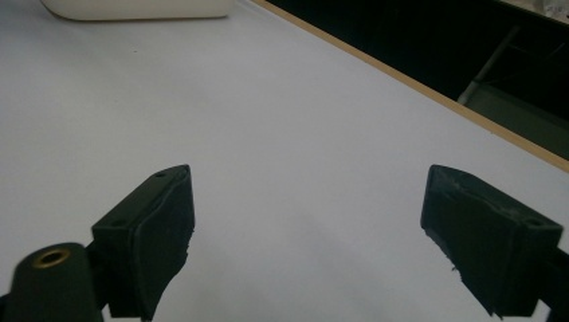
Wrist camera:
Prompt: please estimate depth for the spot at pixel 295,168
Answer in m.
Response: 0.234 m.

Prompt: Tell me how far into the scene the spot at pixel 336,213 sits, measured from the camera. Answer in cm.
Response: 20.9 cm or so.

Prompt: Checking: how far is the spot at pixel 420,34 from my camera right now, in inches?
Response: It's about 58.0 in away.

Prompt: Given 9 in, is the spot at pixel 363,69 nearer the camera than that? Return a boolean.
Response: False

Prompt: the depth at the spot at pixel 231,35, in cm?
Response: The depth is 40.7 cm.

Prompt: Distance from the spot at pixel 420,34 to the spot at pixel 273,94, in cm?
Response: I get 147.7 cm.

